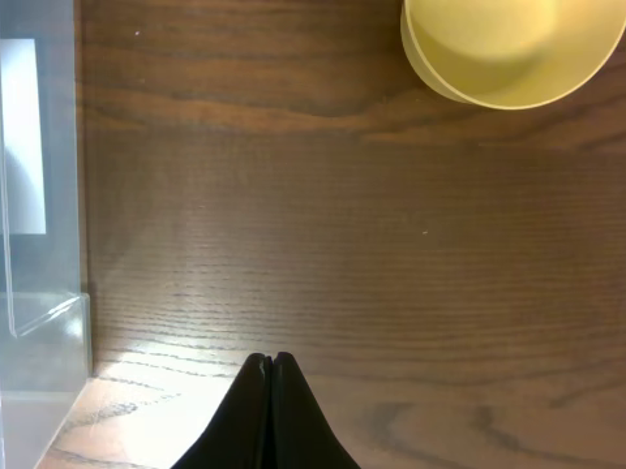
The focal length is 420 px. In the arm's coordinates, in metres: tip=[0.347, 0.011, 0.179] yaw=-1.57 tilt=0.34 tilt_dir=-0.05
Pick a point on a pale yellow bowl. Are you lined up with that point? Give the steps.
Pale yellow bowl: at (518, 47)
Going straight down, the gripper lands at: (262, 260)
Offset right in the picture ~ 0.161 m
Offset up in the picture ~ 0.138 m
Picture right, in the arm's axes = (cos(yaw), sin(yaw)) = (cos(-1.57), sin(-1.57)) = (0.001, -1.000)
Picture up, in the arm's axes = (-sin(yaw), cos(yaw)) = (1.000, 0.001)
Move = offset right * picture right + offset up * picture up = 0.161 * (0.001, -1.000) + 0.138 * (1.000, 0.001) = (0.138, -0.161) m
Target = tip + move = (0.347, 0.011) + (0.138, -0.161) = (0.485, -0.150) m
Length of the move = sqrt(0.138**2 + (-0.161)**2) = 0.212 m
Lined up (within 0.02 m)? 0.212 >= 0.02, so no
